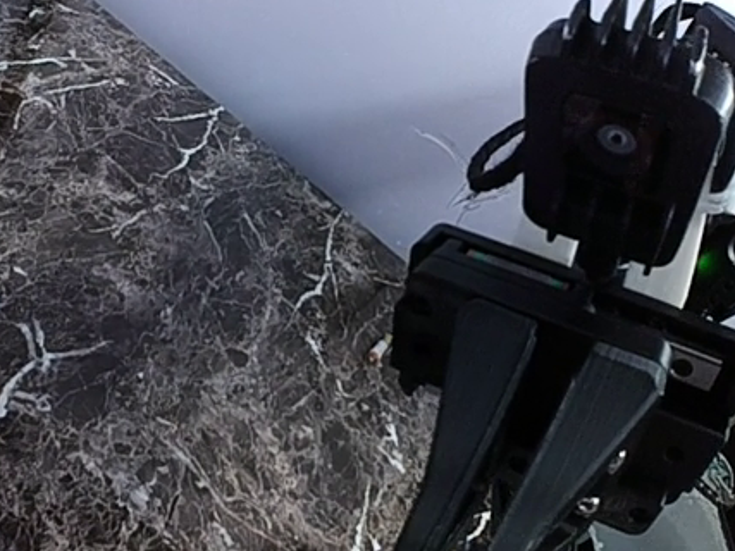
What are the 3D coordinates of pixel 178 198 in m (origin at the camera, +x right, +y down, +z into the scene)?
(-0.153, -0.061, 0.459)

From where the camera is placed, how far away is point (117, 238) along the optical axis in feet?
1.26

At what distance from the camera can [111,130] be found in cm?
45.5

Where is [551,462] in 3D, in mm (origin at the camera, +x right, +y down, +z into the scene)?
(39, 39, 116)

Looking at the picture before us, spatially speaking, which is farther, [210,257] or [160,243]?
[210,257]

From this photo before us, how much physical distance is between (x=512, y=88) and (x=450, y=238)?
512 millimetres

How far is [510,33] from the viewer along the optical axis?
0.59 m

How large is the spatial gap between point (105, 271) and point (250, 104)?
38.9cm

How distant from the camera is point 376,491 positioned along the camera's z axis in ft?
1.27

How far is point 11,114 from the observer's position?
1.248ft

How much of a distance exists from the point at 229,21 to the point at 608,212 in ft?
2.12

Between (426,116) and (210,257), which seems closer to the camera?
(210,257)

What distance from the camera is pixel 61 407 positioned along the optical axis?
27.5cm

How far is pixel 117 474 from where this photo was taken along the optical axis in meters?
0.27

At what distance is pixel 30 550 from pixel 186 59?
24.10 inches

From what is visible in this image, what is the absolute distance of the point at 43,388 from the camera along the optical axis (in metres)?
0.28

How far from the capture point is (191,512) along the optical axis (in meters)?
0.29

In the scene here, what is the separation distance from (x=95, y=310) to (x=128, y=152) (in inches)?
6.84

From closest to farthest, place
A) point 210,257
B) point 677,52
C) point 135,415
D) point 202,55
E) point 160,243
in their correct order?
point 677,52 → point 135,415 → point 160,243 → point 210,257 → point 202,55

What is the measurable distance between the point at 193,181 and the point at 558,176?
1.402 feet

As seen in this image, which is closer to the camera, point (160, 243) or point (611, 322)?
point (611, 322)

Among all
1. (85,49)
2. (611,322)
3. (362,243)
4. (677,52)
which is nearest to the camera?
(677,52)

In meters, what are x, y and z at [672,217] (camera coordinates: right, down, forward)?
(0.059, -0.011, 0.104)
